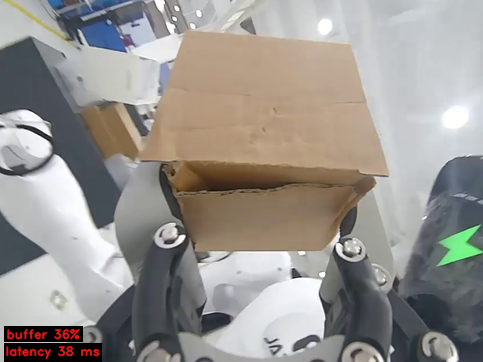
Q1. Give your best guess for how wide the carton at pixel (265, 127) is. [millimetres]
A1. About 84 mm.

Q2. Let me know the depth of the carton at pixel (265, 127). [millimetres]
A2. About 99 mm.

